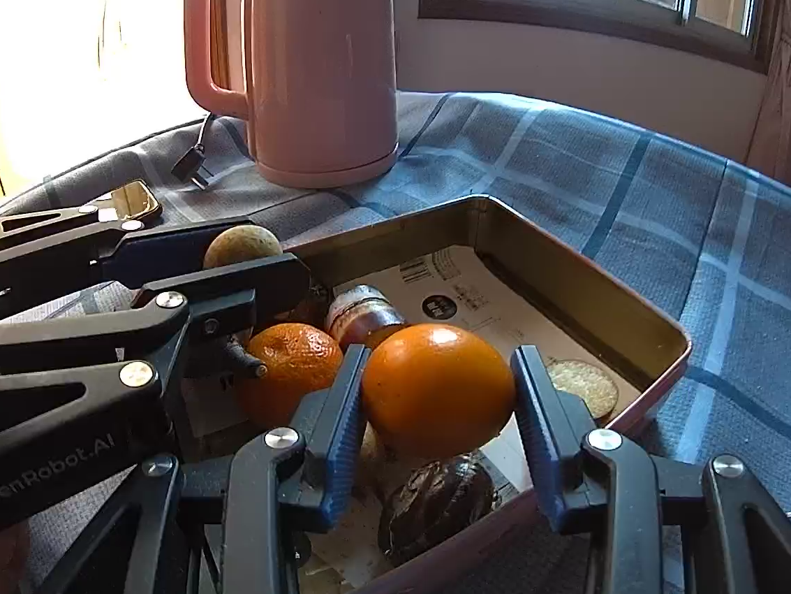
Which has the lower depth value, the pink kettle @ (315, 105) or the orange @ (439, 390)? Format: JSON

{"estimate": "orange"}

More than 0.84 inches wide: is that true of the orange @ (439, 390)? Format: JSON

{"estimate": true}

